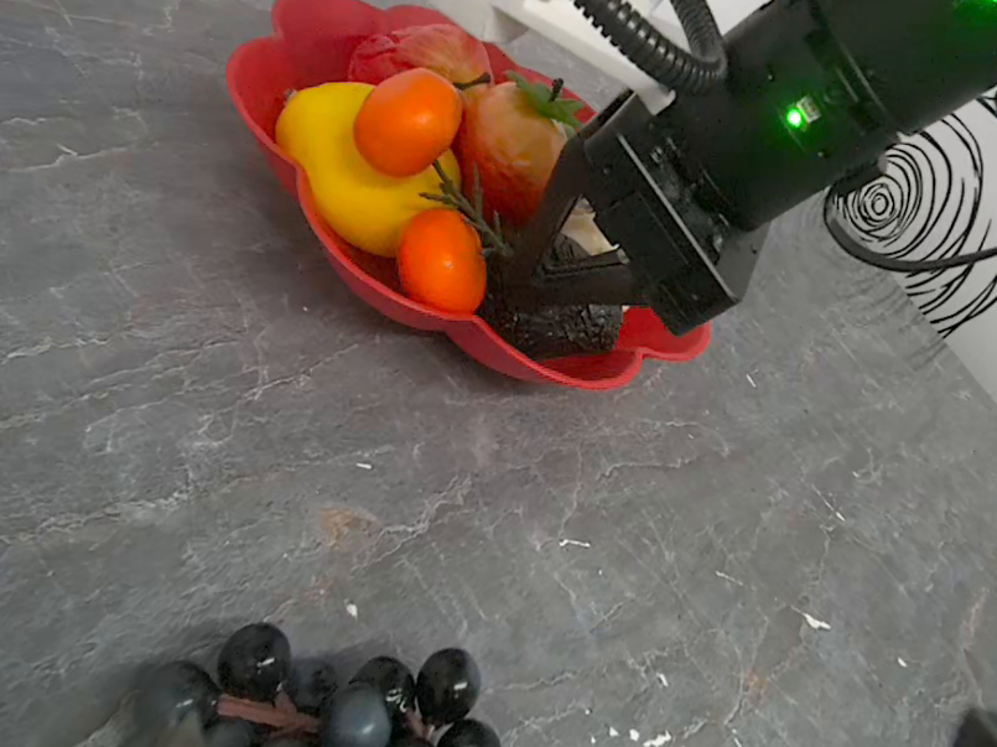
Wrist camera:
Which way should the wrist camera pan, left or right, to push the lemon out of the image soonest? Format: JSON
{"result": "right"}

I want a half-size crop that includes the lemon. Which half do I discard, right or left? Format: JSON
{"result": "right"}

